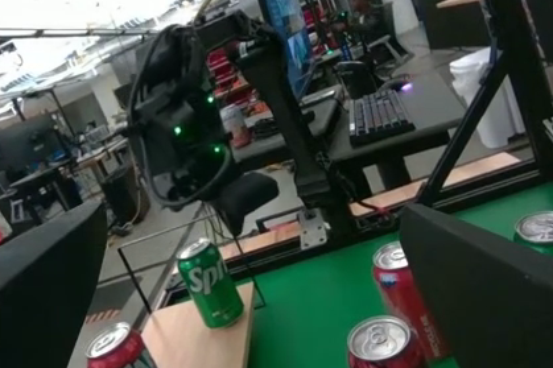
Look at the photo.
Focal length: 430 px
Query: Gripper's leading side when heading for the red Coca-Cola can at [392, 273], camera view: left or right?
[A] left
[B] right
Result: [B]
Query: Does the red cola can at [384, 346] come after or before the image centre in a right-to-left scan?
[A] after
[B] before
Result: [B]
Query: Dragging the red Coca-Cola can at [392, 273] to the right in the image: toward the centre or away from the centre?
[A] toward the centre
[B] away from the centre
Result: [B]
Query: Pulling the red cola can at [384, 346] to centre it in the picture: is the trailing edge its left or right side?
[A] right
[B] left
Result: [A]
